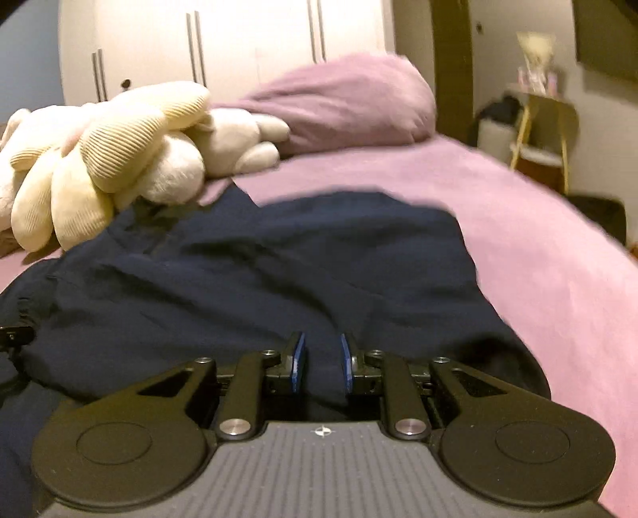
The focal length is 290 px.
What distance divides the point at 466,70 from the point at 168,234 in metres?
3.270

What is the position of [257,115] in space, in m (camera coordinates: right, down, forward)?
(-0.140, -0.332, 0.566)

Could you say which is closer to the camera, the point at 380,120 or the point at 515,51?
the point at 380,120

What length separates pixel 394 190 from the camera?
38.8 centimetres

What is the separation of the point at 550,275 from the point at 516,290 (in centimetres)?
5.2

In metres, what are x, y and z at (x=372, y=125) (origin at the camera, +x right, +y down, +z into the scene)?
(0.108, -0.307, 0.573)

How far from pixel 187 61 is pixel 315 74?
5.142 ft

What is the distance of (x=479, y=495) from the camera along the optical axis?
34 millimetres

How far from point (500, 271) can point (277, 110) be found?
567 mm

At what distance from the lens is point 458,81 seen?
2.486 meters

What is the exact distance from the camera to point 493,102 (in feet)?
5.857

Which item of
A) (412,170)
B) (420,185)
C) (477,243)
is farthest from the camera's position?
(412,170)

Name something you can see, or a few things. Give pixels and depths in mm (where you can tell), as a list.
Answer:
- purple pillow (351, 104): 566 mm
- jacket (279, 271)
- yellow side table (522, 131): 1380 mm

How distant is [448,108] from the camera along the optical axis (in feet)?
9.332

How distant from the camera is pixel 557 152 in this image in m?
1.388

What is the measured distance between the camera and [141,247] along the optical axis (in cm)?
29.9

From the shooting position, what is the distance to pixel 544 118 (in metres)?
1.408

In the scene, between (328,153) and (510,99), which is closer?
(328,153)
